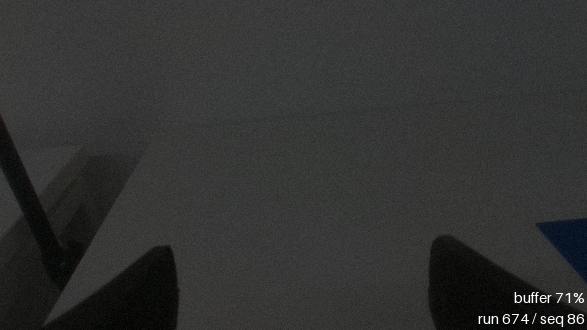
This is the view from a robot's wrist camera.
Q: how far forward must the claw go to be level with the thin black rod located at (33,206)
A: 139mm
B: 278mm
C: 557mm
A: B: 278mm
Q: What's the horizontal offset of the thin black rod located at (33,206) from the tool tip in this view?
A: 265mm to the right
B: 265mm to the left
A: B: 265mm to the left
